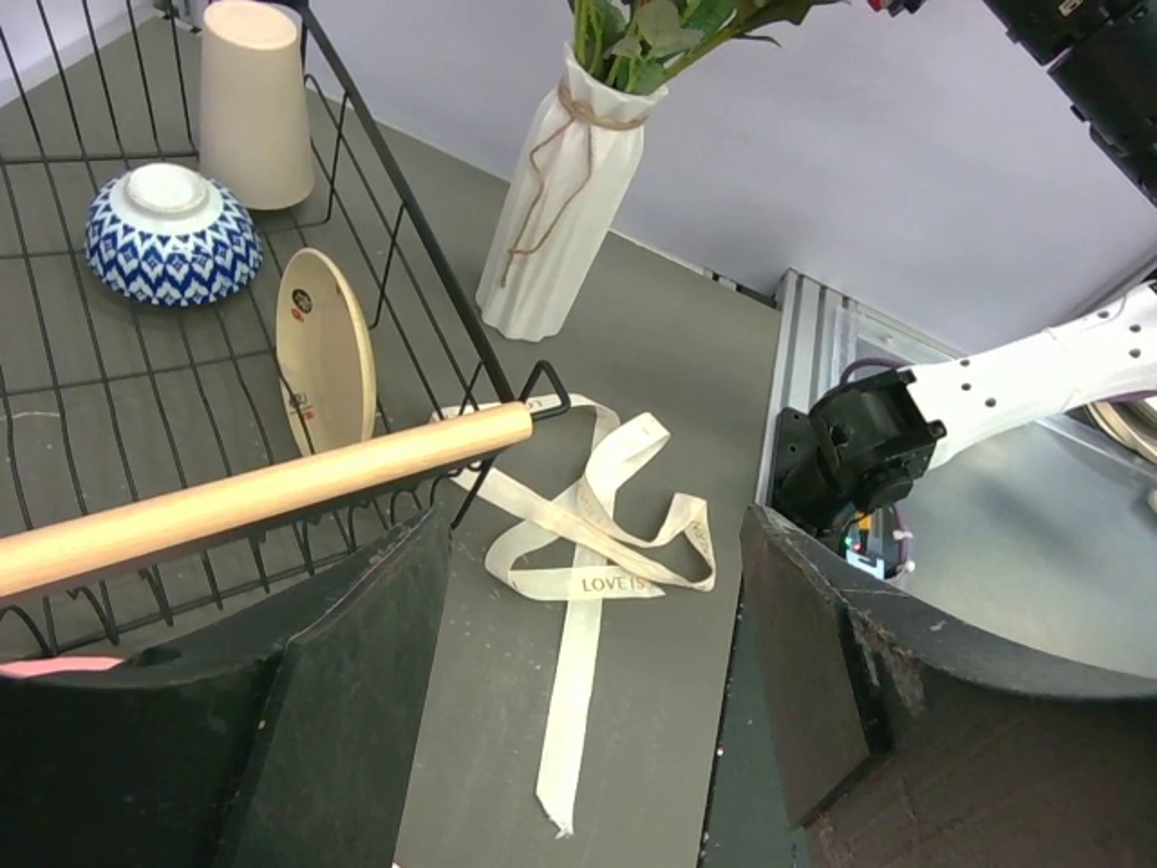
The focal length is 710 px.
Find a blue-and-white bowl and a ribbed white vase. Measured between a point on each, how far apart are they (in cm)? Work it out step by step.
Blue-and-white bowl: pixel (170, 239), depth ≈ 47.8 cm
Ribbed white vase: pixel (581, 158), depth ≈ 46.9 cm
Difference in the image plane ≈ 28.5 cm
Depth difference = 47.8 − 46.9 = 0.9 cm
Straight-line distance = √(difference in the image plane² + depth difference²) = √(28.5² + 0.9²) = 28.5 cm
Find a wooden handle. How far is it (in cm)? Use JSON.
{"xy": [46, 556], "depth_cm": 23.3}
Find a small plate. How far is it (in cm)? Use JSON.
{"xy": [322, 335], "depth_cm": 46.5}
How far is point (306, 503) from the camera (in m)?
0.278
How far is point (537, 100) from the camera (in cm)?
71.1
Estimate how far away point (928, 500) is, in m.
0.677
